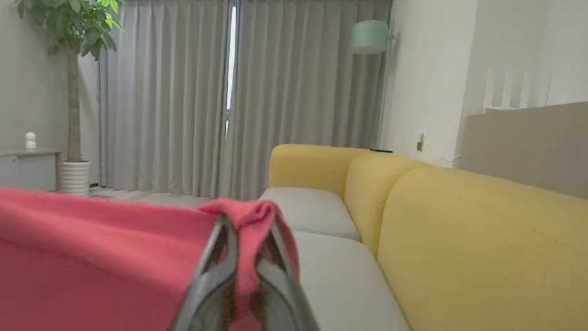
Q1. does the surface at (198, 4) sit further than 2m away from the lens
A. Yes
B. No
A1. A

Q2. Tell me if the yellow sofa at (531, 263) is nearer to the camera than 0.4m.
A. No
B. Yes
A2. A

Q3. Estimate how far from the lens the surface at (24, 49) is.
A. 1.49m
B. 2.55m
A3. B

